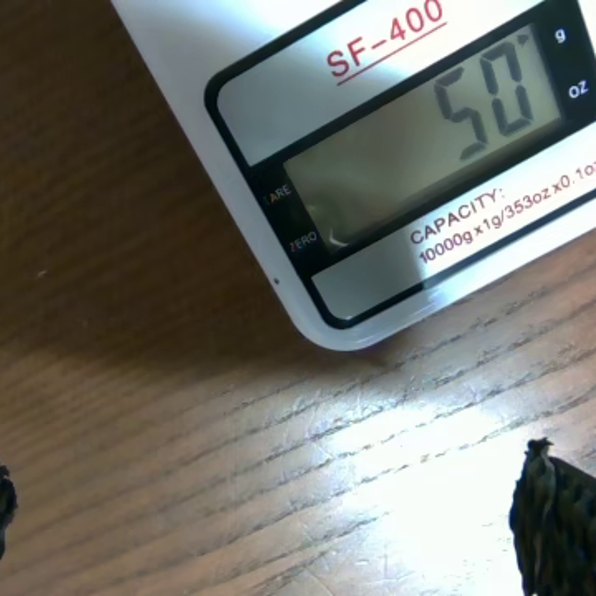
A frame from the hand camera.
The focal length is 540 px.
(1) Which half of the picture (left or right) would you mask so that the display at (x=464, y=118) stays visible?
Solution: left
(2) To spot the display near the beginning of an edge-to-edge sweep of the photo, should the sweep begin at the right or left edge?
Solution: right
